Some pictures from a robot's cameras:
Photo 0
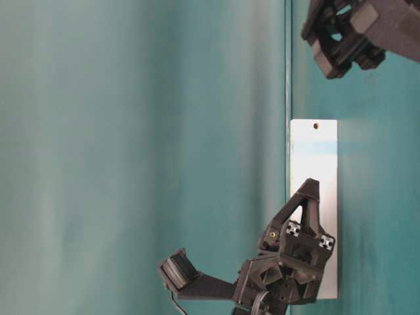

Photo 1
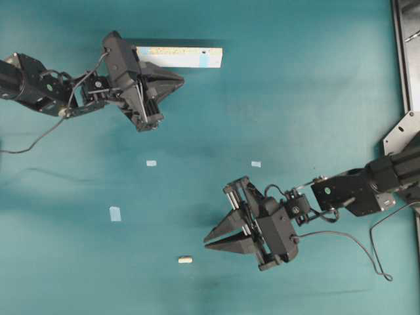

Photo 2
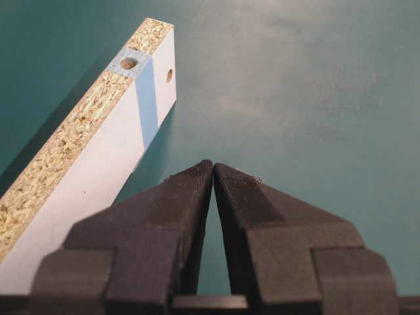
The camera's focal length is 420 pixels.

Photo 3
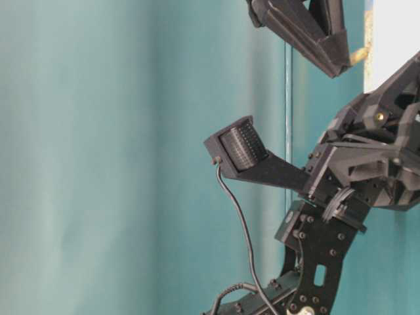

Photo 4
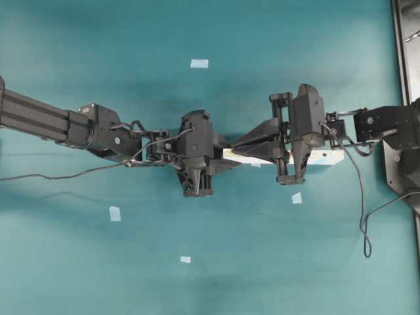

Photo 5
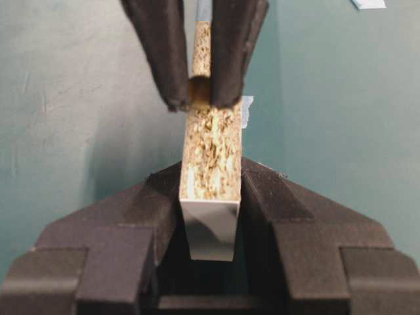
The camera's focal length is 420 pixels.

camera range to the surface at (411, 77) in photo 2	26.3 cm
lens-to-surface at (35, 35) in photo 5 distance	19.9 cm
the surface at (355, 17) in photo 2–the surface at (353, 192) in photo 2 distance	15.0 cm
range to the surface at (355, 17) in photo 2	30.0 cm
